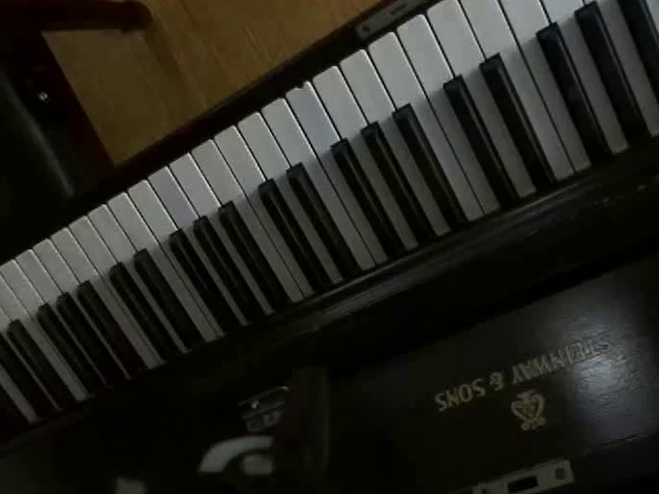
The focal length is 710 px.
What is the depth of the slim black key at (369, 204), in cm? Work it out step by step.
Physical size ≈ 9.6 cm
Edge pixels: (337, 142), (396, 254)
Apparent size = √((396 − 337)² + (254 − 142)²) = 127 px
Depth = focal length × physical size ÷ apparent size = 710 × 9.6 ÷ 127 = 53.7 cm
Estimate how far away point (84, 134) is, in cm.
100.9
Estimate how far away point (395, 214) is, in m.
0.546
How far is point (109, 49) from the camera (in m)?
1.348
